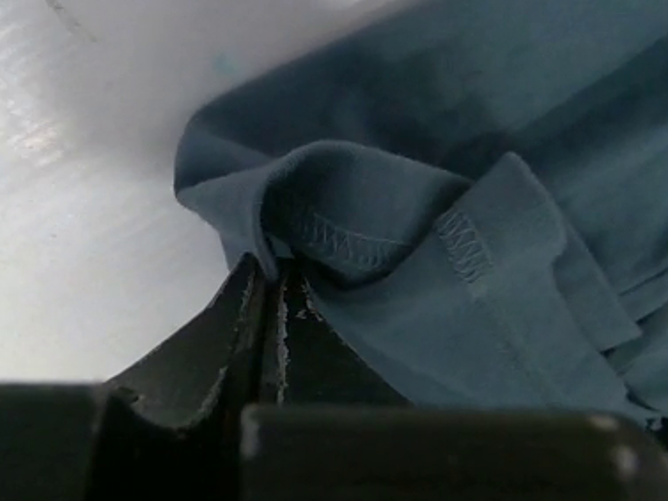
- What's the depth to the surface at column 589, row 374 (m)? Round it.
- 0.21 m.
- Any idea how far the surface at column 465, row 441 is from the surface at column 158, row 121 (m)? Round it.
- 0.13 m.
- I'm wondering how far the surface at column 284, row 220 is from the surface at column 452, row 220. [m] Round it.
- 0.04 m.
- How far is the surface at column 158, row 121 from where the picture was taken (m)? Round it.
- 0.15 m.
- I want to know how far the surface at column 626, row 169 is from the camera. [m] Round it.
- 0.18 m.
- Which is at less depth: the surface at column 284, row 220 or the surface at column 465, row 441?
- The surface at column 465, row 441.
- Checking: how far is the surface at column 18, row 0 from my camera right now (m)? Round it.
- 0.13 m.
